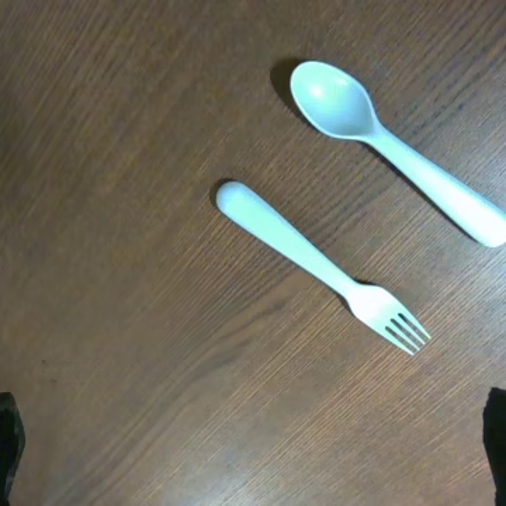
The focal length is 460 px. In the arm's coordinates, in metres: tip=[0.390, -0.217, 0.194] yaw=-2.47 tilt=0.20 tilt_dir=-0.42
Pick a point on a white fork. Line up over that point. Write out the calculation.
White fork: at (374, 304)
Spot straight below the gripper: (272, 230)
Offset right in the image ≈ 0.066 m
Offset up in the image ≈ -0.047 m
Image right, in the arm's axes = (cos(yaw), sin(yaw)) = (cos(-2.47), sin(-2.47)) = (-0.783, -0.622)
Image up, in the arm's axes = (-sin(yaw), cos(yaw)) = (0.622, -0.783)
Move = offset right × image right + offset up × image up = 0.066 × (-0.783, -0.622) + (-0.047) × (0.622, -0.783) = (-0.081, -0.004) m
Goal = tip + move = (0.390, -0.217) + (-0.081, -0.004) = (0.309, -0.221) m
Distance to move = √((-0.081)² + (-0.004)²) = 0.081 m
Already lined up (within 0.02 m)? 0.081 ≥ 0.02, so no
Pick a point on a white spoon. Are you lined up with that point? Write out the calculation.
White spoon: at (331, 96)
Spot straight below the gripper: (272, 230)
Offset right in the image ≈ 0.032 m
Offset up in the image ≈ 0.079 m
Image right, in the arm's axes = (cos(yaw), sin(yaw)) = (cos(-2.47), sin(-2.47)) = (-0.783, -0.622)
Image up, in the arm's axes = (-sin(yaw), cos(yaw)) = (0.622, -0.783)
Move = offset right × image right + offset up × image up = 0.032 × (-0.783, -0.622) + 0.079 × (0.622, -0.783) = (0.024, -0.082) m
Goal = tip + move = (0.390, -0.217) + (0.024, -0.082) = (0.414, -0.299) m
Distance to move = √(0.024² + (-0.082)²) = 0.085 m
Lined up (within 0.02 m)? 0.085 ≥ 0.02, so no
